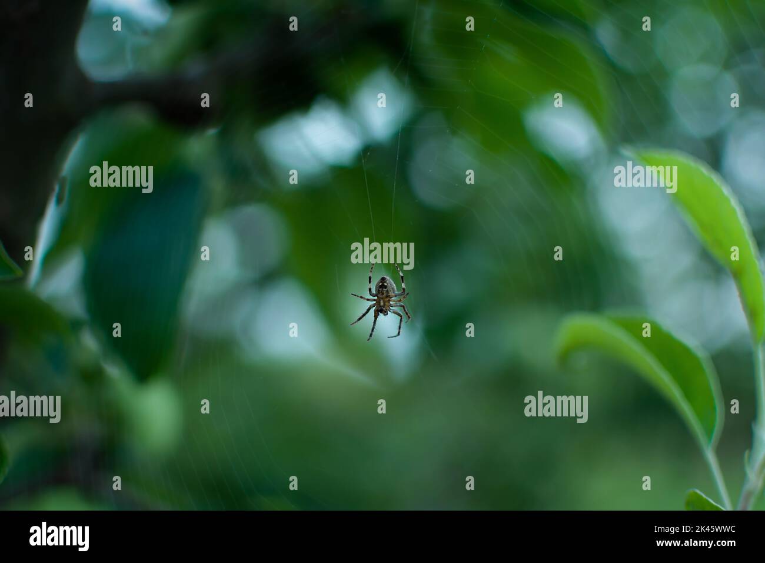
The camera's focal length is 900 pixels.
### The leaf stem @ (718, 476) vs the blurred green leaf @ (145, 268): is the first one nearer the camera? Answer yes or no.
Yes.

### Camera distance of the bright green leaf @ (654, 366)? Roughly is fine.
~10 in.

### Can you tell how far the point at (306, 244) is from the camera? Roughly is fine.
~16 in.

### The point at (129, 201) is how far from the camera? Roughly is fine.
~13 in.

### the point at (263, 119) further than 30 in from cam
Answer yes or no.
No.

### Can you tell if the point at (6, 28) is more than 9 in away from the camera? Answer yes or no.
Yes.

